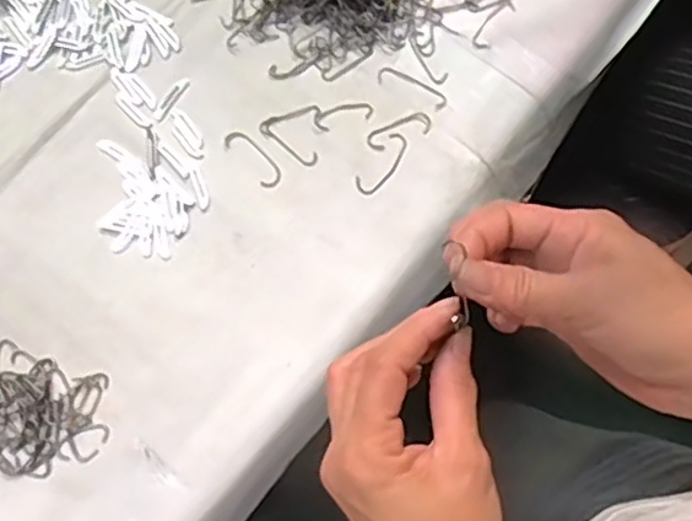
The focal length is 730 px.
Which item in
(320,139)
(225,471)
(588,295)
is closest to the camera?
(588,295)

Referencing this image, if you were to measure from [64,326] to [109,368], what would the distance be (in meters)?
0.04

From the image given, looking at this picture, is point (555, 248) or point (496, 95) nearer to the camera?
point (555, 248)

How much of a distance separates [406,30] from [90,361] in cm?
30.1

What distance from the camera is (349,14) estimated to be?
1.634ft

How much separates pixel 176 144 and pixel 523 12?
0.25 meters

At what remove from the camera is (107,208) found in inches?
18.69

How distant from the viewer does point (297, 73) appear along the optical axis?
496 millimetres

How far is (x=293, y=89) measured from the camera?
49.4cm

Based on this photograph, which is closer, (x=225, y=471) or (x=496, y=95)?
(x=225, y=471)

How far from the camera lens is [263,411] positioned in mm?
441

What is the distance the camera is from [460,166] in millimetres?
478

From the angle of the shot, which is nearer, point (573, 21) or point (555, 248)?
point (555, 248)

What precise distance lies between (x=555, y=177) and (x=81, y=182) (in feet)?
1.38

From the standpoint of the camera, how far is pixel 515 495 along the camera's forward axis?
0.57 metres

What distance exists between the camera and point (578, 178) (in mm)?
673

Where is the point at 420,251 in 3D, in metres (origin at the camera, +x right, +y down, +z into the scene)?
(0.047, -0.006, 0.466)

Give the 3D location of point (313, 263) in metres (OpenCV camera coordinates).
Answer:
(-0.021, 0.002, 0.466)

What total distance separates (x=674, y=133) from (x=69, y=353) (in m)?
0.47

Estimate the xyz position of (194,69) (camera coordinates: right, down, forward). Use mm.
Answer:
(-103, -130, 499)

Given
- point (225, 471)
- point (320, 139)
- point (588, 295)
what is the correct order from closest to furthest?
point (588, 295), point (225, 471), point (320, 139)

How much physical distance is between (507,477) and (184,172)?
0.35m

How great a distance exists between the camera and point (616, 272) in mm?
285
